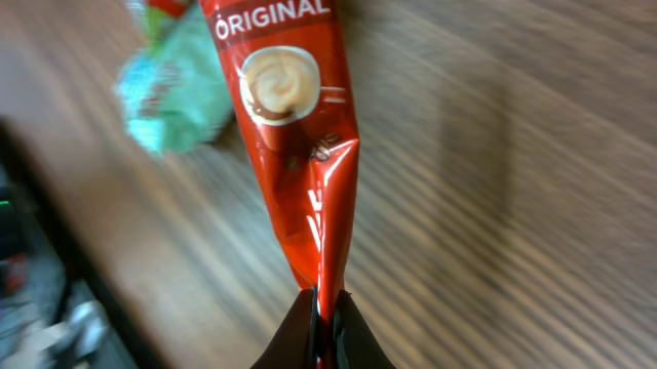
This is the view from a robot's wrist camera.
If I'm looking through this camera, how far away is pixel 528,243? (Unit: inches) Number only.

4.8

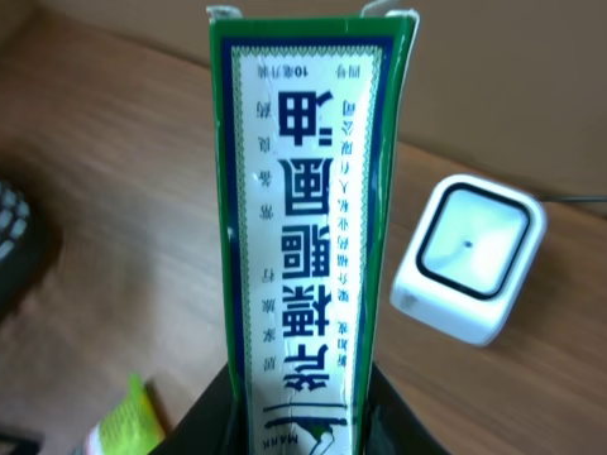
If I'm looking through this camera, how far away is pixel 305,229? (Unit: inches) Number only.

2.7

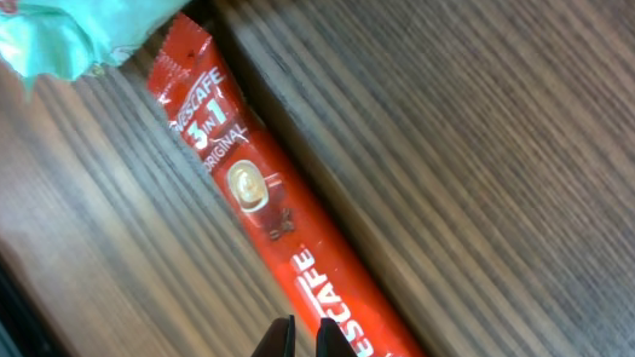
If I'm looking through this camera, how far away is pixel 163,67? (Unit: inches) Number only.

5.0

